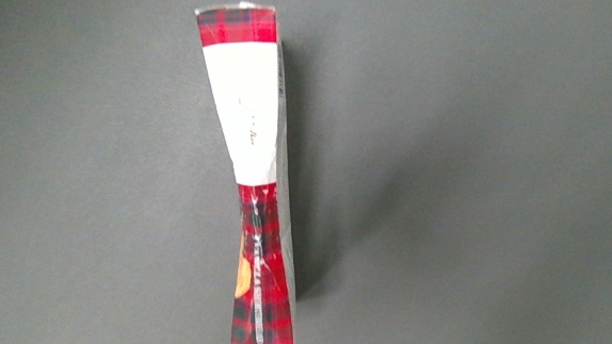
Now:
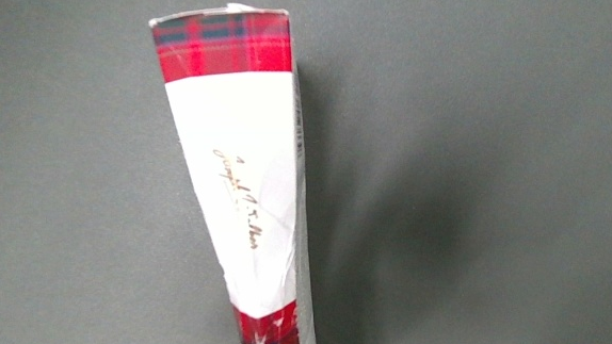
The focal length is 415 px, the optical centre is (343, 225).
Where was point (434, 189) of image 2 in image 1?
[380, 135]
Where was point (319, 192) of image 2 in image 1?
[297, 134]
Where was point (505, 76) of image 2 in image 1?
[432, 55]
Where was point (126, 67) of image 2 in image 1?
[160, 39]
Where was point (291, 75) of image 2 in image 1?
[276, 44]
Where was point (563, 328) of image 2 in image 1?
[474, 244]
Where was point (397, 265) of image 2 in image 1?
[352, 191]
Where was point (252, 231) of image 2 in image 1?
[251, 134]
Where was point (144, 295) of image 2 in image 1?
[168, 207]
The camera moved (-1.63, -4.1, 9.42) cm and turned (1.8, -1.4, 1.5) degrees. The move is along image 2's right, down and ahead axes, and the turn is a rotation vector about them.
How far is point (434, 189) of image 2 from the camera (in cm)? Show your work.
In image 1: (380, 135)
Lens distortion: small
Corrected for the turn = (380, 135) rotated by (-1.8, 1.4, -1.5) degrees = (388, 147)
Shift in x = 388 - 434 = -46 px
Pixels from centre = 388 - 343 = 45 px
Depth = (focal length * move right - pixels from centre * move ahead) / shift = (415 * (-1.63) - 45 * 9.42) / (-46) = (-676.45 - 423.9) / (-46) = -1100.35 / (-46) = 23.9 cm
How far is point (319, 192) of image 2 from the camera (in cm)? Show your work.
In image 1: (297, 134)
Lens distortion: small
Corrected for the turn = (297, 134) rotated by (-1.8, 1.4, -1.5) degrees = (305, 149)
Shift in y = 149 - 192 = -43 px
Pixels from centre = 149 - 225 = -76 px
Depth = (focal length * move down - pixels from centre * move ahead) / shift = (415 * (-4.1) - (-76) * 9.42) / (-43) = (-1701.5 - (-715.92)) / (-43) = -985.58 / (-43) = 22.9 cm
